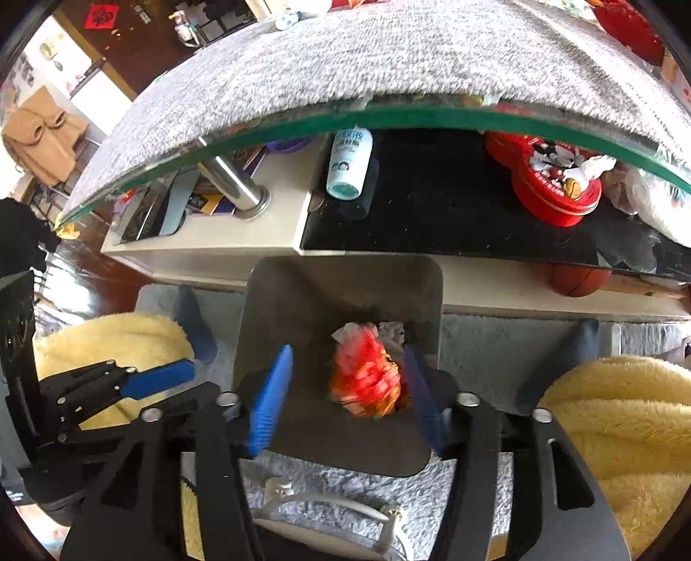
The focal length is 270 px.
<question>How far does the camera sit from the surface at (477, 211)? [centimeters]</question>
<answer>24.3</answer>
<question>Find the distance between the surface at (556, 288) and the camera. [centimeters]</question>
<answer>28.7</answer>
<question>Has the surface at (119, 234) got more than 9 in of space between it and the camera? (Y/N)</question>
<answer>Y</answer>
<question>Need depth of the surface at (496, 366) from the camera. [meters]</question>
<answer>0.370</answer>
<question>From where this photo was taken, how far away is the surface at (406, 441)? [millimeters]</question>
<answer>181</answer>
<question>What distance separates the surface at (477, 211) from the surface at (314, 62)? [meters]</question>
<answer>0.208</answer>
